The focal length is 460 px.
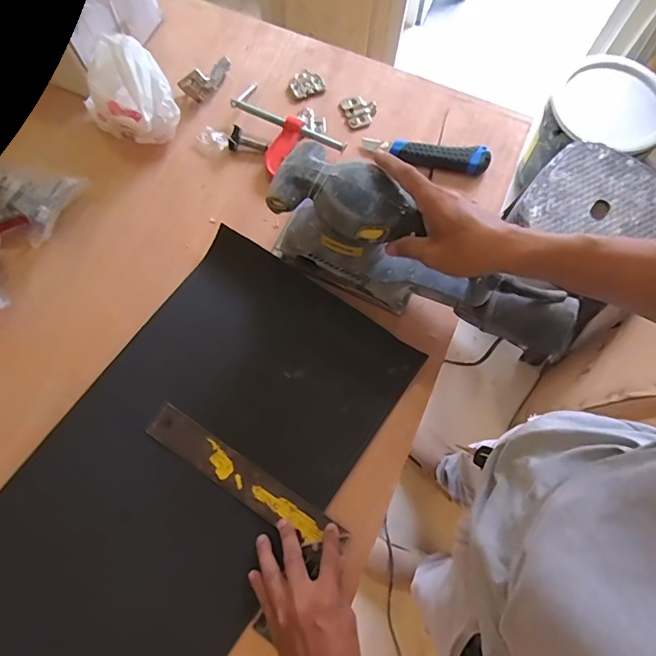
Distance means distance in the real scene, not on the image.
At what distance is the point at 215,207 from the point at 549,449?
494 mm

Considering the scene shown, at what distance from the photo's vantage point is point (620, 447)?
43.0cm

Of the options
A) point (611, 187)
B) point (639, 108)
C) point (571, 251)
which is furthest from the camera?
point (639, 108)

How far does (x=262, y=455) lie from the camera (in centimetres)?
52.0

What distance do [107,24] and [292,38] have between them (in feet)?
0.82

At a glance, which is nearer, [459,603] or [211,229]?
[459,603]

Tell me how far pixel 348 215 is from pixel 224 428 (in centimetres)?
27.6

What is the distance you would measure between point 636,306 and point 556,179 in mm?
731

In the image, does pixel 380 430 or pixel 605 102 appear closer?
pixel 380 430

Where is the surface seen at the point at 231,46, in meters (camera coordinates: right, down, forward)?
(-0.143, -0.415, 0.681)

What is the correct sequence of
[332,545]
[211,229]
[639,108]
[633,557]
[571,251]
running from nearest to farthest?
[633,557] < [571,251] < [332,545] < [211,229] < [639,108]

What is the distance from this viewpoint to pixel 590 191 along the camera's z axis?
99.2cm

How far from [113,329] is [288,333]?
234mm

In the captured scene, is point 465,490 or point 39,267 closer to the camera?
point 39,267

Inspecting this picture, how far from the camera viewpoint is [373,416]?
0.54 meters

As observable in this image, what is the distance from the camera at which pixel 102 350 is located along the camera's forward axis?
1.935ft

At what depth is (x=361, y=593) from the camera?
1123 mm

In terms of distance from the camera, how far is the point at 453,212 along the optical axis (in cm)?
39.7

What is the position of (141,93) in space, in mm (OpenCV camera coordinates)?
(-229, -288, 566)

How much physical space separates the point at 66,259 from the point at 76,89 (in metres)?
0.25

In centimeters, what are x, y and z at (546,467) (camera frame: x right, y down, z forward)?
(22.2, 14.1, 46.8)

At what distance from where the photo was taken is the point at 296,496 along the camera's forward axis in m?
0.51

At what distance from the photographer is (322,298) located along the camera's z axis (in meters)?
0.55
